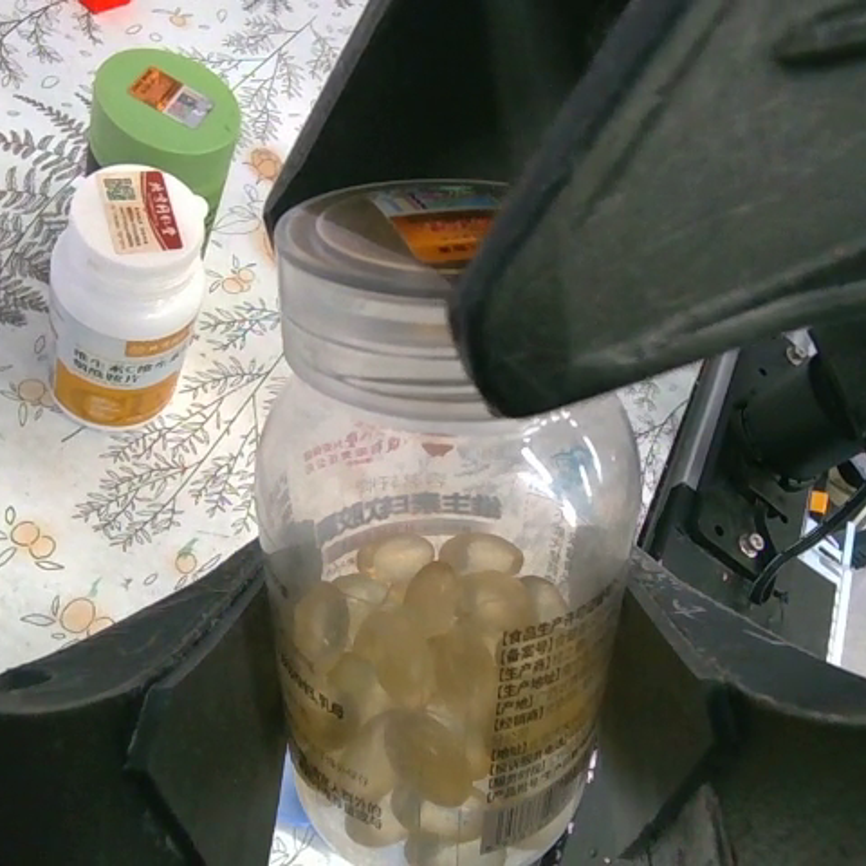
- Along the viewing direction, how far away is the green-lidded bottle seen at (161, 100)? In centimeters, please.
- The depth is 26.8 centimeters.
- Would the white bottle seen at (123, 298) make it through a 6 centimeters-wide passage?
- yes
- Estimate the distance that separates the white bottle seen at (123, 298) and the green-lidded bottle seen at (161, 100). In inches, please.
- Estimated: 3.0 inches.
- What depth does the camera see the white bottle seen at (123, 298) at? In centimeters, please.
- Its depth is about 24.6 centimeters.
